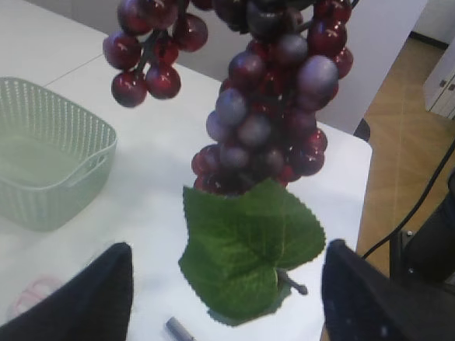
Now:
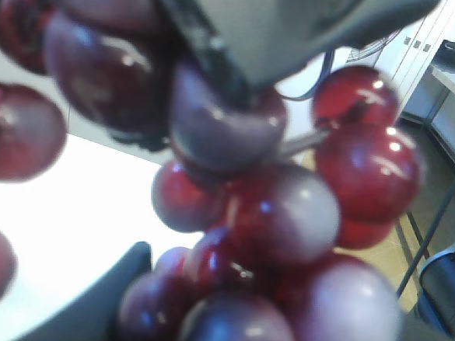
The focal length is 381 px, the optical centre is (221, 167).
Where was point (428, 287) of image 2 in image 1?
[452, 188]
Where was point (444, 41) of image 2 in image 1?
out of view
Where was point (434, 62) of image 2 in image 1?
out of view
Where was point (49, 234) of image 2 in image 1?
[151, 134]
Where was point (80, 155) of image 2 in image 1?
hidden
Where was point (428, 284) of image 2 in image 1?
[453, 186]
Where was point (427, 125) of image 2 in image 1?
out of view
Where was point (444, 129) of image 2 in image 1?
out of view
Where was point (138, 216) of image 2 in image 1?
hidden
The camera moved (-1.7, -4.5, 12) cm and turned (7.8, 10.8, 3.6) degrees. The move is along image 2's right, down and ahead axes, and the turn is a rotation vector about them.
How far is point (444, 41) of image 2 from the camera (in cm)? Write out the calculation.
In image 1: out of view, so can't triangulate
Depth by eye ≈ 236.9 cm
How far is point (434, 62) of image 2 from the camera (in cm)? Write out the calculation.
In image 1: out of view, so can't triangulate
Depth by eye ≈ 235.6 cm
